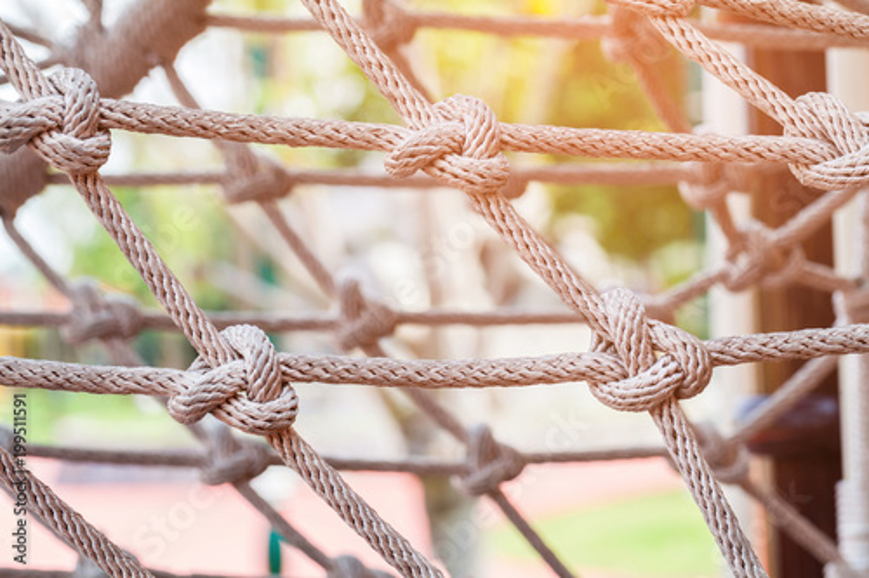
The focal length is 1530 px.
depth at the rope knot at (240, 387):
32.5 inches
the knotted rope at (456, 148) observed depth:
33.1 inches
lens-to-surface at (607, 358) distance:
33.5 inches
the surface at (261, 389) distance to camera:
32.5 inches
